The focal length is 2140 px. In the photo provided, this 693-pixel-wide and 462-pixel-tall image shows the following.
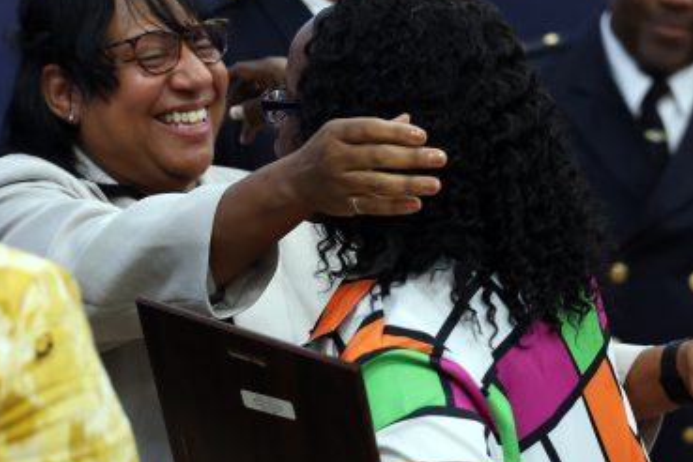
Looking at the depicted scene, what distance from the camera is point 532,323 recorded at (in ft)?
7.08

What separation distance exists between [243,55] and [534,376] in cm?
148

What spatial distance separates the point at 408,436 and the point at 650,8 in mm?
2620

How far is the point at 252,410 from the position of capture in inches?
86.0

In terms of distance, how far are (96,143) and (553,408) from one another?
0.79 metres

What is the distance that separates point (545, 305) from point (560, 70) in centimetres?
240

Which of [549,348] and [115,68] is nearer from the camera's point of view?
[549,348]

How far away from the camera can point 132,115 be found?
8.69ft

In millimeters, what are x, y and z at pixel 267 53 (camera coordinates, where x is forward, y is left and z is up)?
(3494, 129, 290)

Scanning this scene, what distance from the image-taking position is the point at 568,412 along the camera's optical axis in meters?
2.15

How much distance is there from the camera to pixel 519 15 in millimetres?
9257

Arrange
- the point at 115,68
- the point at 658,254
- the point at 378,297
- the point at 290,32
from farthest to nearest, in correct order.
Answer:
the point at 658,254, the point at 290,32, the point at 115,68, the point at 378,297

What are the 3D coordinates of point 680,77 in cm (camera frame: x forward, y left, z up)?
(448, -69, 32)

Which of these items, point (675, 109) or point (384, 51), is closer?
point (384, 51)

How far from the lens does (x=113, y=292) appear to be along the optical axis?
2393 mm

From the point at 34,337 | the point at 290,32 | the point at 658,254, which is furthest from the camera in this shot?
the point at 658,254

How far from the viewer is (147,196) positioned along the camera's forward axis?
2.69m

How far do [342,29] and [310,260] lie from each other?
52 centimetres

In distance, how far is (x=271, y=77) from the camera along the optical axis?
2927mm

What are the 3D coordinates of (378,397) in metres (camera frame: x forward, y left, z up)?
(2.05, -0.03, -0.16)

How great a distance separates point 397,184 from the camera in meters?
2.08

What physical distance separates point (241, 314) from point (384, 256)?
44 cm

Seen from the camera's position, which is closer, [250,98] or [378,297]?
[378,297]
